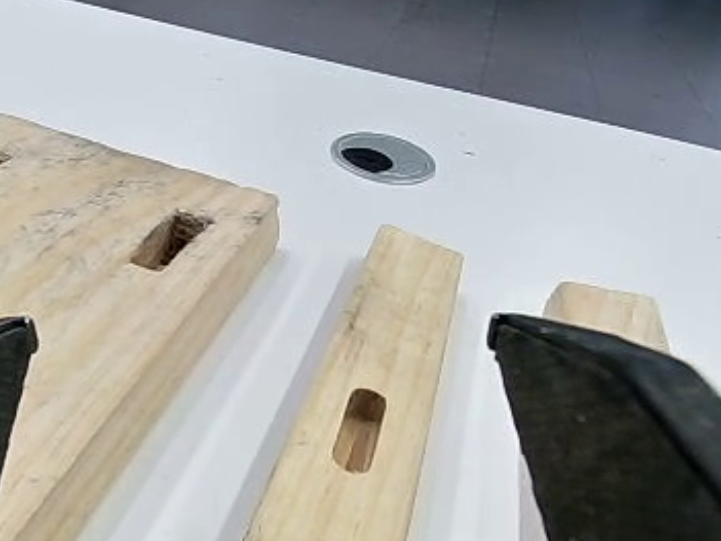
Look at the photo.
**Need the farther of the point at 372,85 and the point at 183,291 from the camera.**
The point at 372,85.

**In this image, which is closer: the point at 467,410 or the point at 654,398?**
The point at 654,398.

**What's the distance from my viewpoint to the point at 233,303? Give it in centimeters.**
22.3cm.

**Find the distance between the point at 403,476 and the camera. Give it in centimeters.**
16.0cm.

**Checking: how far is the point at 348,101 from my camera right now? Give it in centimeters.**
40.7cm.

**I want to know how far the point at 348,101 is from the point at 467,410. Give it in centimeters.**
25.1cm.

